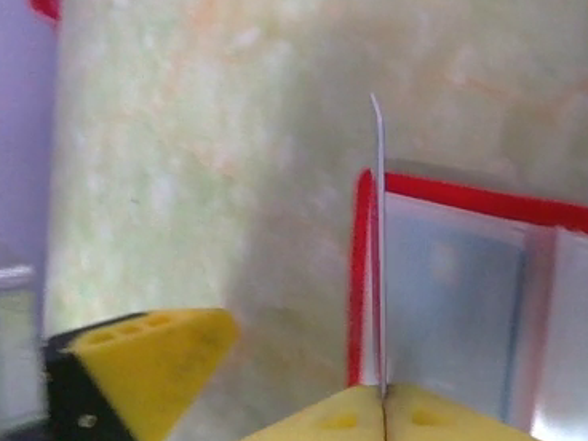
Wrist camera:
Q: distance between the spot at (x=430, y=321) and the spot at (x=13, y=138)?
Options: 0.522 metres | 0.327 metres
0.522 metres

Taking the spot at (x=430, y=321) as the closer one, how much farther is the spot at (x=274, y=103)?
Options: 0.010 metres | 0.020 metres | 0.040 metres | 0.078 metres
0.078 metres

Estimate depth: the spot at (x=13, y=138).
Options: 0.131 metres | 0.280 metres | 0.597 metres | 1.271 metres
0.597 metres

